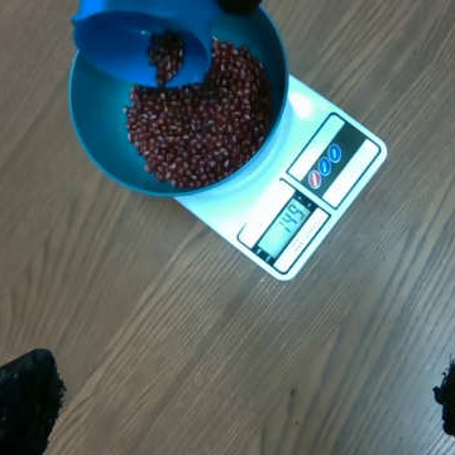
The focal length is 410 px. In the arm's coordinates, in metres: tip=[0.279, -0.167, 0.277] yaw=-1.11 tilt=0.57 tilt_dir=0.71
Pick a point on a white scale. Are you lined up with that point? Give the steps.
White scale: pixel (274, 210)
Spot straight below the gripper: (307, 294)
Gap right in the image ~ -0.029 m
Gap up in the image ~ 0.075 m
Image right, in the arm's axes = (cos(yaw), sin(yaw)) = (cos(-1.11), sin(-1.11)) = (0.445, -0.896)
Image up, in the arm's axes = (-sin(yaw), cos(yaw)) = (0.896, 0.445)
Move = gap right * image right + gap up * image up = -0.029 * (0.445, -0.896) + 0.075 * (0.896, 0.445) = (0.054, 0.059) m
New position = tip + move = (0.279, -0.167) + (0.054, 0.059) = (0.333, -0.108) m
Length of the move = sqrt(0.054**2 + 0.059**2) = 0.080 m
Lined up (within 0.02 m)? 0.080 >= 0.02, so no
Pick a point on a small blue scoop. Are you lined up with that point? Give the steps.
Small blue scoop: pixel (116, 24)
Spot straight below the gripper: (307, 294)
Gap right in the image ~ -0.115 m
Gap up in the image ~ 0.177 m
Image right, in the arm's axes = (cos(yaw), sin(yaw)) = (cos(-1.11), sin(-1.11)) = (0.445, -0.896)
Image up, in the arm's axes = (-sin(yaw), cos(yaw)) = (0.896, 0.445)
Move = gap right * image right + gap up * image up = -0.115 * (0.445, -0.896) + 0.177 * (0.896, 0.445) = (0.107, 0.182) m
New position = tip + move = (0.279, -0.167) + (0.107, 0.182) = (0.386, 0.015) m
Length of the move = sqrt(0.107**2 + 0.182**2) = 0.211 m
Lined up (within 0.02 m)? 0.211 >= 0.02, so no
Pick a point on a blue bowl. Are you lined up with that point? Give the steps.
Blue bowl: pixel (97, 92)
Spot straight below the gripper: (307, 294)
Gap right in the image ~ -0.167 m
Gap up in the image ~ 0.163 m
Image right, in the arm's axes = (cos(yaw), sin(yaw)) = (cos(-1.11), sin(-1.11)) = (0.445, -0.896)
Image up, in the arm's axes = (-sin(yaw), cos(yaw)) = (0.896, 0.445)
Move = gap right * image right + gap up * image up = -0.167 * (0.445, -0.896) + 0.163 * (0.896, 0.445) = (0.072, 0.222) m
New position = tip + move = (0.279, -0.167) + (0.072, 0.222) = (0.351, 0.055) m
Length of the move = sqrt(0.072**2 + 0.222**2) = 0.233 m
Lined up (within 0.02 m)? 0.233 >= 0.02, so no
